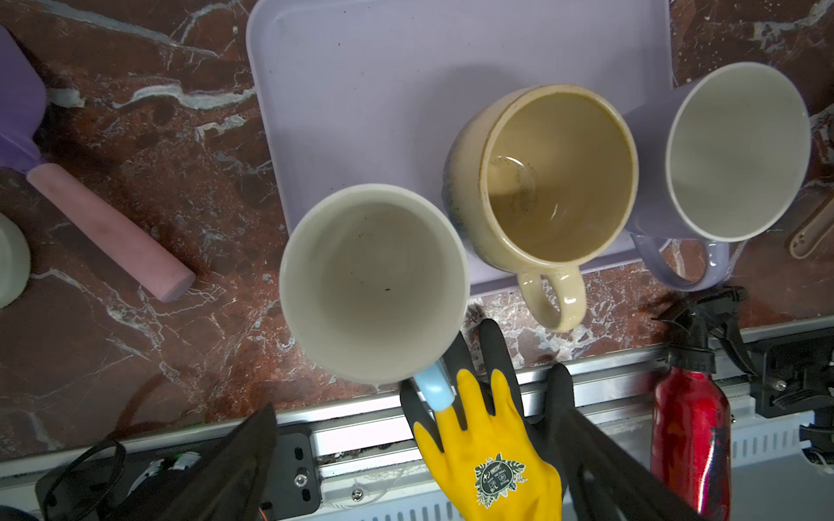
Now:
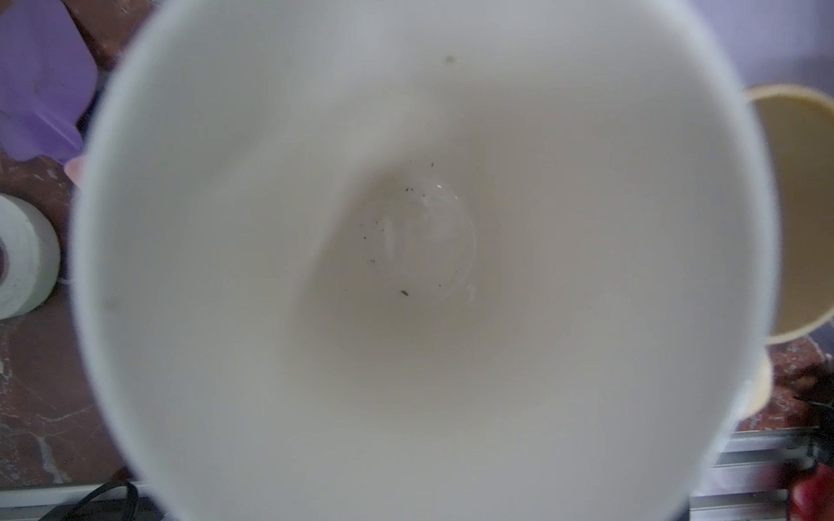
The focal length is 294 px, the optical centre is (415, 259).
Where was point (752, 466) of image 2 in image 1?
[629, 376]
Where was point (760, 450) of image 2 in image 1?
[634, 363]
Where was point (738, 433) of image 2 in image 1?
[616, 351]
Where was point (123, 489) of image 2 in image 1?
[111, 448]
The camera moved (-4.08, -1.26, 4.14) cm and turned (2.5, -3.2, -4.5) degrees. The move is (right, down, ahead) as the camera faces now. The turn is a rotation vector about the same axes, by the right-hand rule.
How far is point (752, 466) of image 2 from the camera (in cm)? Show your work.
In image 1: (629, 376)
Lens distortion: small, but non-square pixels can throw off triangulation
Depth ~ 21.1 cm
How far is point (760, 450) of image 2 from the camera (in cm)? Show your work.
In image 1: (634, 363)
Lens distortion: small, but non-square pixels can throw off triangulation
Depth ~ 21.0 cm
